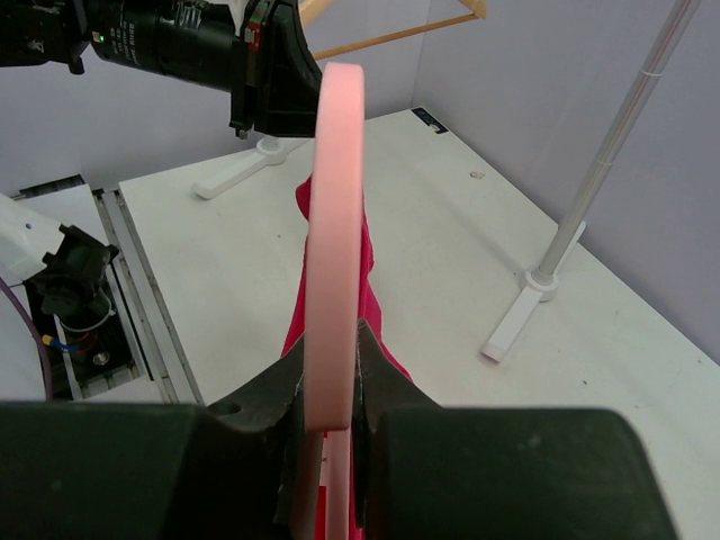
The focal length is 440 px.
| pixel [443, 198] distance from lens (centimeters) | 86.2 |
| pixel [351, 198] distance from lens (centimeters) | 6.8 |
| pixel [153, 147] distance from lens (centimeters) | 82.9 |
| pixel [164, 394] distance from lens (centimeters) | 57.3 |
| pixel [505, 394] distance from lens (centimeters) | 61.0 |
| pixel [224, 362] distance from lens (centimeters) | 60.0 |
